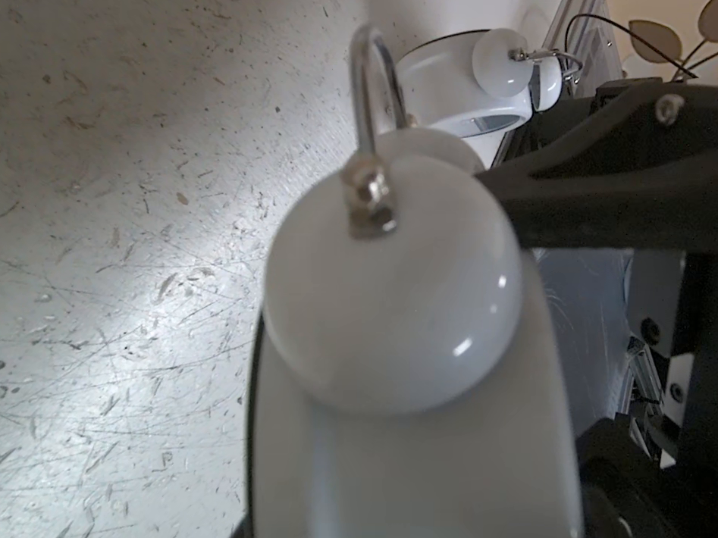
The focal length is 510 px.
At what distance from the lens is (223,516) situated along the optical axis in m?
0.27

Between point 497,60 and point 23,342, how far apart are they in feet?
0.79

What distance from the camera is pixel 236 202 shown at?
25.8cm

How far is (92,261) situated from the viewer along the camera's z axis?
0.707 ft

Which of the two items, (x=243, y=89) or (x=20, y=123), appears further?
(x=243, y=89)

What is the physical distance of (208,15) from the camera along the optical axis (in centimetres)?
23.9

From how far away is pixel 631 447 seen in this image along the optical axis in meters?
0.14

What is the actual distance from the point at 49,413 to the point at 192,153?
0.360 ft

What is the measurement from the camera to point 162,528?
0.805ft

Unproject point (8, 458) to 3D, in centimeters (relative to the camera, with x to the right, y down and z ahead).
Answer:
(-12.0, 6.1, 20.2)

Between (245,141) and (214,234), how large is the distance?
46 mm

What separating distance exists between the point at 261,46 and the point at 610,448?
0.23 m

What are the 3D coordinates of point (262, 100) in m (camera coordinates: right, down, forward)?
(-0.047, -0.081, 0.263)

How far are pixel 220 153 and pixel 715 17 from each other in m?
0.69

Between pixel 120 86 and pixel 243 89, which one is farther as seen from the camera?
pixel 243 89

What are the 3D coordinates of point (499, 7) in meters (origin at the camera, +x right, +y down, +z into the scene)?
(0.128, -0.223, 0.431)

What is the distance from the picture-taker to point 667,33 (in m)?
0.64

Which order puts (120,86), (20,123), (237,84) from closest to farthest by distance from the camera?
(20,123)
(120,86)
(237,84)

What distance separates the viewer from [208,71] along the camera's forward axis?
241 mm

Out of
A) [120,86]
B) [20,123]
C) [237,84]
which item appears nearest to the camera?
[20,123]

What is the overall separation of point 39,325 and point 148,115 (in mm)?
86

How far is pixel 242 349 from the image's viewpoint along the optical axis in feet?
0.88
